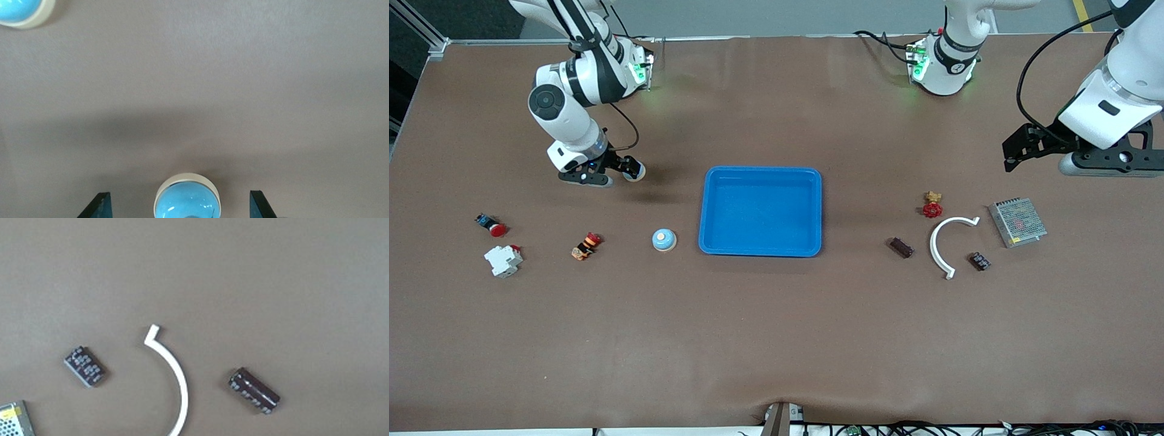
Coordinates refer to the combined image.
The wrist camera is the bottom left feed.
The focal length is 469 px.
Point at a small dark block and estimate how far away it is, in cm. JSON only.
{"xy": [84, 365], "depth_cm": 57.7}
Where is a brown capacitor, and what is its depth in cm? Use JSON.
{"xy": [254, 391], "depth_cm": 57.3}
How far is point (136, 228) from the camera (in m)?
0.578
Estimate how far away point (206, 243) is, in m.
0.577
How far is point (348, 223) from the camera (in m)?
0.568
